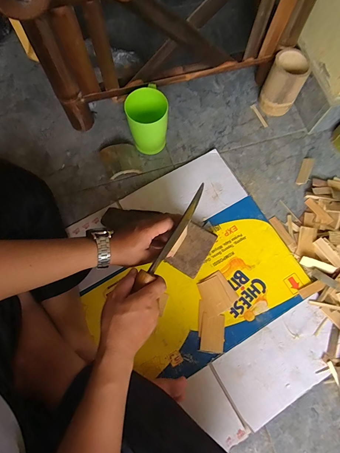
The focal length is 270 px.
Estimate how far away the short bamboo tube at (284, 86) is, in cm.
66.9
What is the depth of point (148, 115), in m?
0.572
